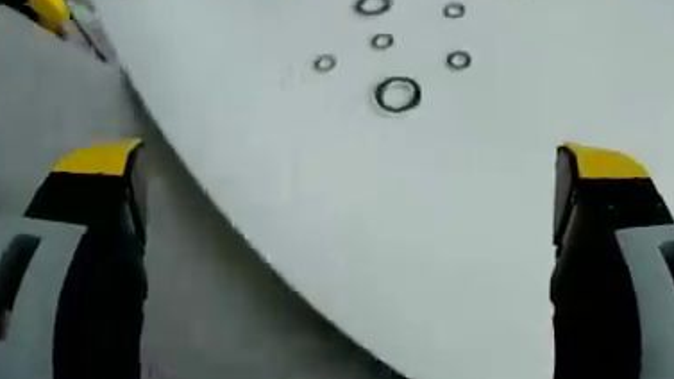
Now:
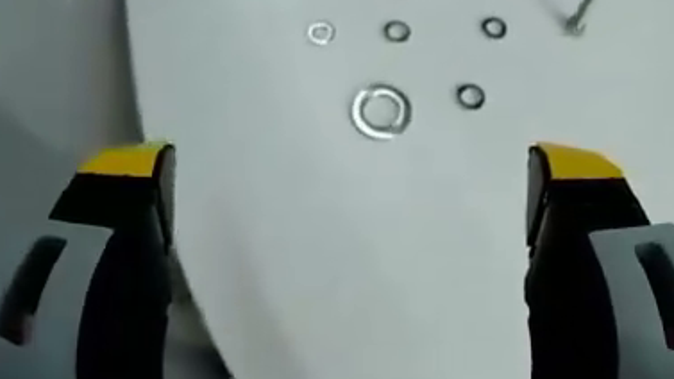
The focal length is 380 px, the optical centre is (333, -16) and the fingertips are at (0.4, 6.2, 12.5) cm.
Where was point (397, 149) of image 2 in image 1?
[418, 117]
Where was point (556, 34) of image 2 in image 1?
out of view
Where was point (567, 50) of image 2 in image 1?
[517, 5]
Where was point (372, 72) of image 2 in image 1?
[376, 73]
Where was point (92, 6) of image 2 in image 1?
[110, 108]
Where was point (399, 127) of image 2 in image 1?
[414, 101]
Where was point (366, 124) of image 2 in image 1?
[387, 109]
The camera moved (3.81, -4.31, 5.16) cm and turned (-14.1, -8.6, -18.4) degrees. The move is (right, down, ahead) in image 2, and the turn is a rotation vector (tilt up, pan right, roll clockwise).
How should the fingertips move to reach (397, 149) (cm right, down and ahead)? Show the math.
Match in image 1: (418, 117)
Lens distortion: large, but it mostly cancels out here
With the camera's turn undone = (418, 117) rotated by (14.1, 8.6, 18.4) degrees = (441, 51)
Parallax in y = 51 - 149 = -98 px
Pixels from centre = 51 - (-16) = 67 px
Depth = (focal length * move down - pixels from centre * move ahead) / parallax = (380 * (-4.31) - 67 * 5.16) / (-98) = (-1637.8 - 345.72) / (-98) = -1983.52 / (-98) = 20.2 cm
Right of the camera: about 3.7 cm
Down from the camera: about 9.5 cm
From the fingertips = (right, down, depth) - fingertips = (3.7, 9.5, 20.2) - (0.4, 6.2, 12.5) = (3.3, 3.3, 7.7) cm
Is that point where the fingertips would close? no
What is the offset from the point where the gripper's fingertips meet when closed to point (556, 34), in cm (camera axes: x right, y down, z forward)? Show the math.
Match in image 1: out of view, so can't triangulate
Estimated depth: about 23.7 cm
Right of the camera: about 16.0 cm
Down from the camera: about 3.6 cm
From the fingertips = (right, down, depth) - fingertips = (16.0, 3.6, 23.7) - (0.4, 6.2, 12.5) = (15.6, -2.6, 11.2) cm
Is that point where the fingertips would close? no
